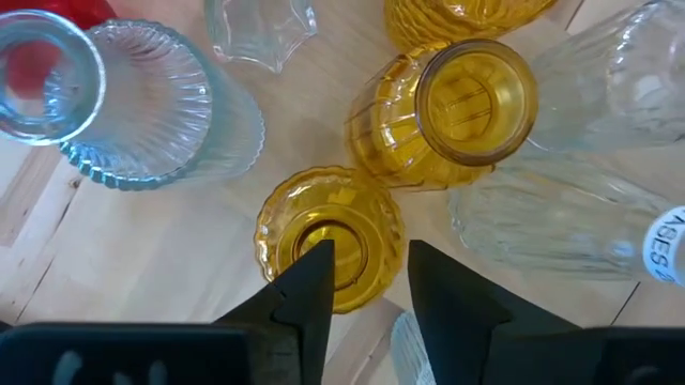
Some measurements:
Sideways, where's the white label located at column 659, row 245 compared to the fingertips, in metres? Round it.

right 0.08 m

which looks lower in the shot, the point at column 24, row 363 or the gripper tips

the point at column 24, row 363

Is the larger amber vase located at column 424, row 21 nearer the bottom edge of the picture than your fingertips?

no

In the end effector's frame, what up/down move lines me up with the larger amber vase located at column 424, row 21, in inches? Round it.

up 3 in

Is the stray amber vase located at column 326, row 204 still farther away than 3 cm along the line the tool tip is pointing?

no

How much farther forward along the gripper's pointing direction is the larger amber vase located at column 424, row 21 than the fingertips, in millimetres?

68 mm

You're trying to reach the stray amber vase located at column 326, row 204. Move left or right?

left

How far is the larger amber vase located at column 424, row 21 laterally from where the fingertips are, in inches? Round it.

right 1 in

